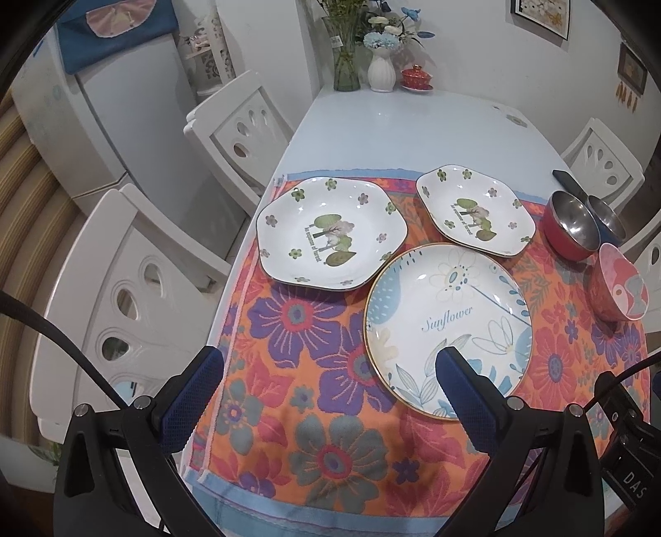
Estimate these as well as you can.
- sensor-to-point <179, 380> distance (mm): 77
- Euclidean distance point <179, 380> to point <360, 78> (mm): 958
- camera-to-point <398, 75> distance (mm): 656
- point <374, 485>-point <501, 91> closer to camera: point <374, 485>
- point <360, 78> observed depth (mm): 682
